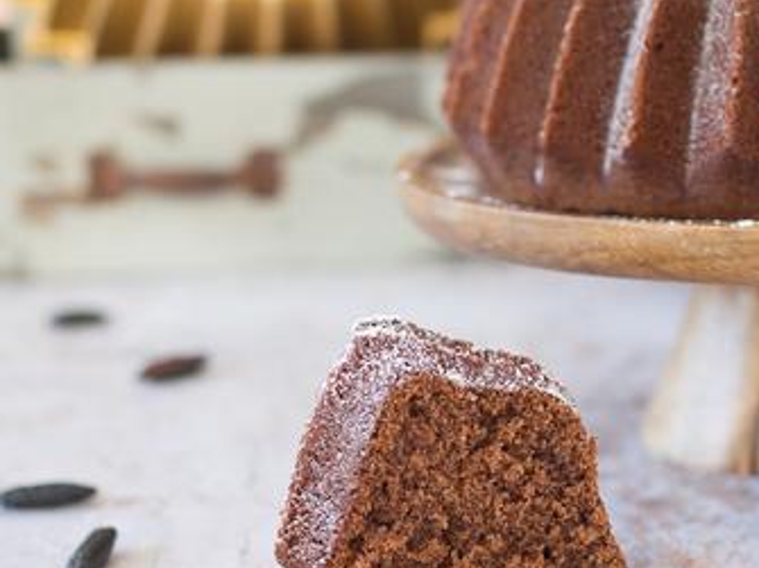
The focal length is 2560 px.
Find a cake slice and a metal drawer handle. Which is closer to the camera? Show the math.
Cake slice: at (449, 496), depth ≈ 70.1 cm
Metal drawer handle: at (182, 179), depth ≈ 116.0 cm
Comparison: 70.1 < 116.0
Closer: cake slice
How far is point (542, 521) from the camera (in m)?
0.71
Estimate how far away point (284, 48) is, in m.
1.18
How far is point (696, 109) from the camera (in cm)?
79.2
